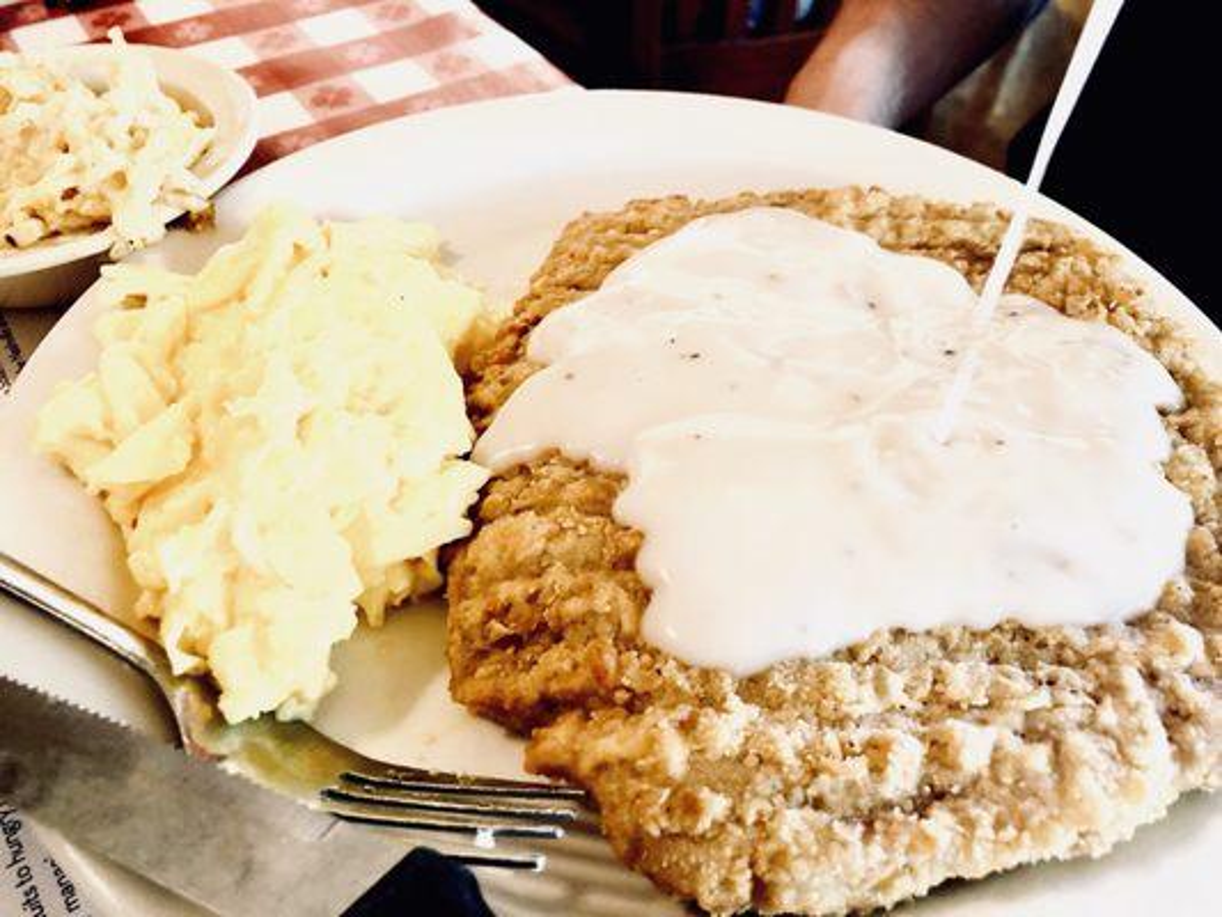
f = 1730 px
The width across the scrambled egg at (278, 445) works out to 10 centimetres.
Physically, the fork tine at (448, 805) is about 5 centimetres in length.
Measured in 3D, the distance from the scrambled egg at (278, 445) to the white gravy at (847, 443) is 12 centimetres.
